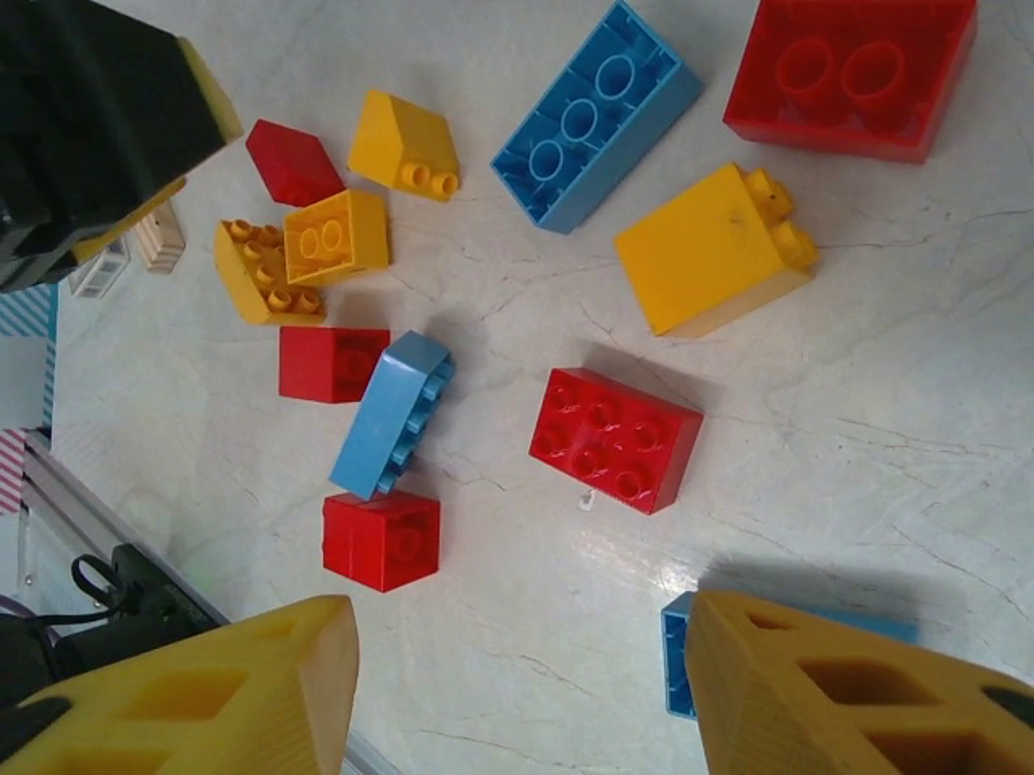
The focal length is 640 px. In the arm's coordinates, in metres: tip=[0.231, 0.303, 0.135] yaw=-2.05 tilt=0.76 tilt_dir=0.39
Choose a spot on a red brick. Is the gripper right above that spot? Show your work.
Red brick: pixel (616, 436)
Spot straight below the gripper: (757, 503)
Offset right in the image ~ -0.037 m
Offset up in the image ~ 0.020 m
Image right, in the arm's axes = (cos(yaw), sin(yaw)) = (cos(-2.05), sin(-2.05)) = (-0.461, -0.887)
Image up, in the arm's axes = (-sin(yaw), cos(yaw)) = (0.887, -0.461)
Move = offset right * image right + offset up * image up = -0.037 * (-0.461, -0.887) + 0.020 * (0.887, -0.461) = (0.035, 0.024) m
Goal = tip + move = (0.231, 0.303) + (0.035, 0.024) = (0.266, 0.327) m
Length of the move = sqrt(0.035**2 + 0.024**2) = 0.042 m
Lined up (within 0.02 m)? 0.042 >= 0.02, so no
